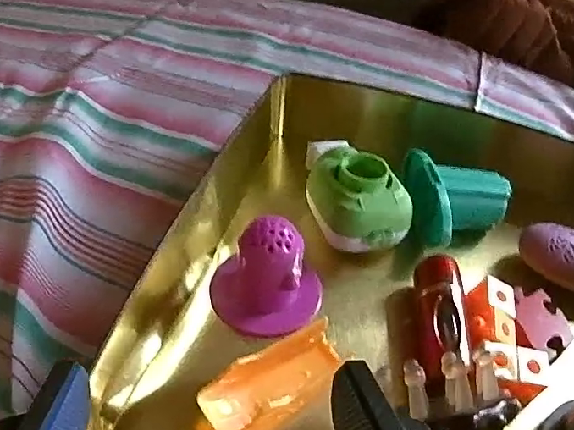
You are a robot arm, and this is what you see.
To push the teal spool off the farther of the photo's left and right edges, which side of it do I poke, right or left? right
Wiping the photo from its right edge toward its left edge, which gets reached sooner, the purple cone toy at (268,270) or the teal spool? the teal spool
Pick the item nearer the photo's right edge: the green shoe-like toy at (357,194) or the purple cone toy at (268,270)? the green shoe-like toy
